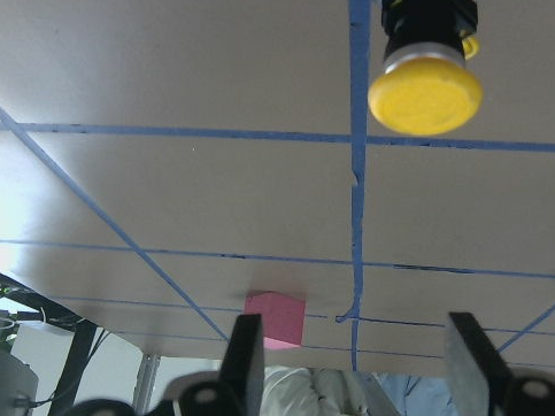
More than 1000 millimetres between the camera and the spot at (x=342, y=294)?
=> no
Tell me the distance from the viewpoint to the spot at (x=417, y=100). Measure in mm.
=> Maybe 178 millimetres.
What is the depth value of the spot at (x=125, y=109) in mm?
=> About 342 millimetres.
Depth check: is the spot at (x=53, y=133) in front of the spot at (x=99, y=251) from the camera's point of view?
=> yes
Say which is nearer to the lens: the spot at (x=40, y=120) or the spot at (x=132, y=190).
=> Pretty sure it's the spot at (x=40, y=120).
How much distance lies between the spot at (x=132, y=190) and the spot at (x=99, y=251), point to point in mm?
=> Around 184 millimetres.
